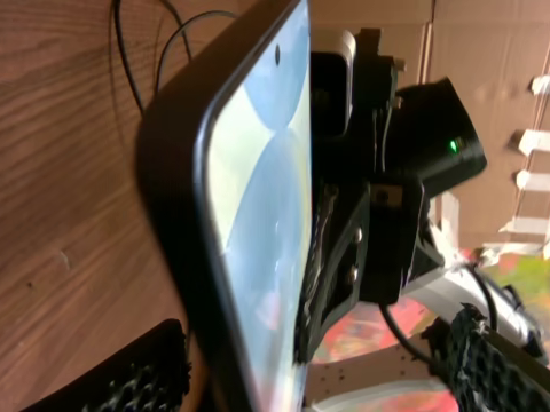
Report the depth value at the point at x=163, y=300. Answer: It's roughly 42.7 cm from the lens.
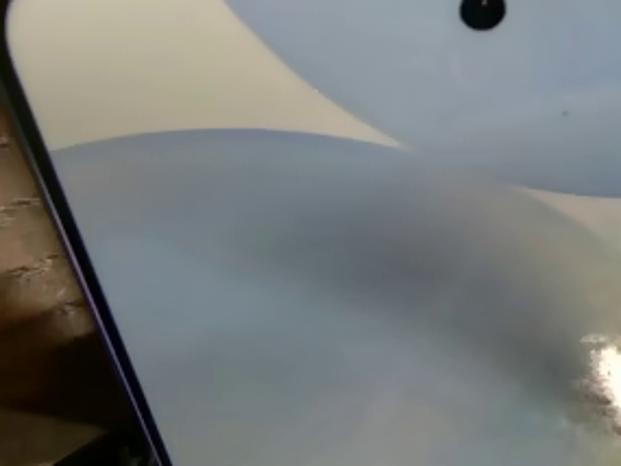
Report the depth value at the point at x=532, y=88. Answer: It's roughly 5.7 cm from the lens.
